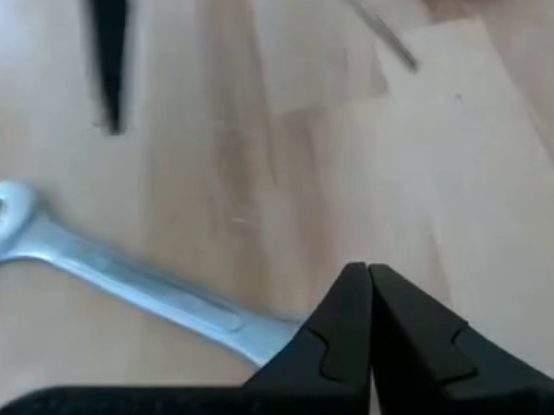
Input: How far apart, point to point, are pixel (170,18) and pixel (113,296)?
(A) 7.4 cm
(B) 12.3 cm
Output: (B) 12.3 cm
Input: How far apart, point to point, are pixel (36,60) and pixel (21,48)?
Output: 1.2 cm
Input: How far apart, point to point, are pixel (363,169) and pixel (172,280)?
(A) 4.6 cm
(B) 14.8 cm
(C) 6.8 cm
(D) 10.0 cm
Output: (C) 6.8 cm
Input: Report the depth value at pixel (172,280).
(A) 14.6 cm
(B) 8.6 cm
(C) 5.1 cm
Output: (A) 14.6 cm
Input: ok so pixel (36,60) and pixel (363,169), which one is further away from the camera in this shot
(A) pixel (363,169)
(B) pixel (36,60)
Output: (B) pixel (36,60)
Input: Estimate the extra distance from the camera to pixel (170,18) compared with pixel (113,296).
(A) 12.1 cm
(B) 6.3 cm
(C) 3.3 cm
Output: (B) 6.3 cm
Input: Answer this for the image: pixel (270,331) closer to the camera than pixel (21,48)?
(A) No
(B) Yes
Output: (B) Yes
